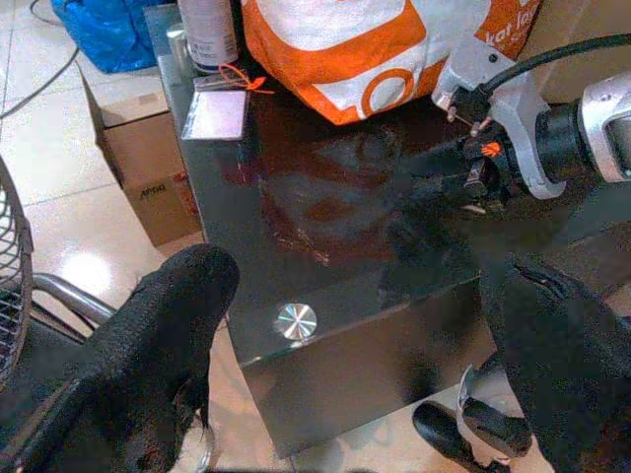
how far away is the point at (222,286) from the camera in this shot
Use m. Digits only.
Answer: 0.095
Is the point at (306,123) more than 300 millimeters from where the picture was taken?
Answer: Yes
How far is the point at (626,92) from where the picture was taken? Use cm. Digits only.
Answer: 21.2
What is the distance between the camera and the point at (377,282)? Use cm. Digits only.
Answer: 31.5
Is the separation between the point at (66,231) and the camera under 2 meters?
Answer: Yes
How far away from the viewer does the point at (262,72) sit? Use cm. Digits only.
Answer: 46.1
